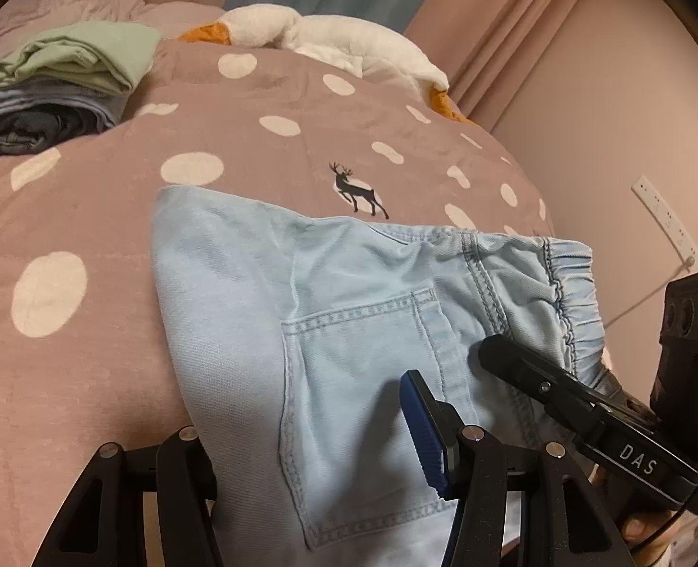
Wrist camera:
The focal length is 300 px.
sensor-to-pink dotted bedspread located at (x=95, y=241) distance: 15.8 centimeters
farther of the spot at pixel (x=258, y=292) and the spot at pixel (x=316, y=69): the spot at pixel (x=316, y=69)
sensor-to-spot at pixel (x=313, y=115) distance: 44.4 centimeters
